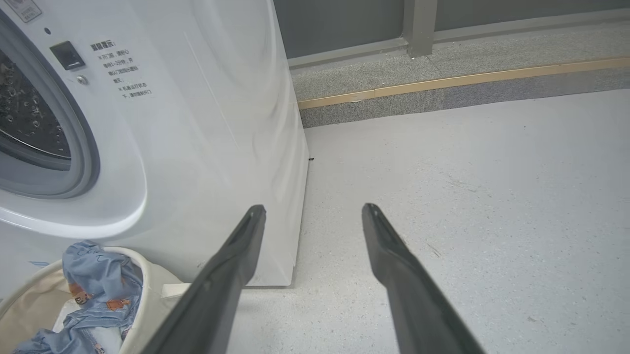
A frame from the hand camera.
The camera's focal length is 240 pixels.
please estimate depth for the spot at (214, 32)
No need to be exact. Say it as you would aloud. two hundred seventy-three millimetres
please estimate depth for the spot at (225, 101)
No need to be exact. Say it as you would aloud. two hundred eighty-eight millimetres
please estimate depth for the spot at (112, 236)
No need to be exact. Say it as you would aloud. three hundred ninety-four millimetres
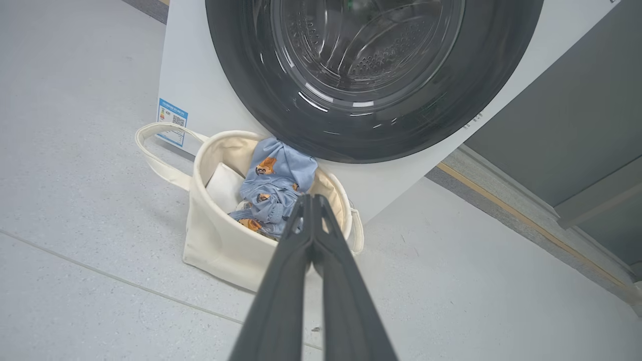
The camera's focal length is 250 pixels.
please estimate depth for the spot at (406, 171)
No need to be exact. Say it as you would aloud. five hundred sixty-three millimetres
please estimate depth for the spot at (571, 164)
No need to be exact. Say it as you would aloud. one thousand four hundred two millimetres
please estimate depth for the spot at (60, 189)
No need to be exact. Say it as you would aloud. four hundred sixty-three millimetres
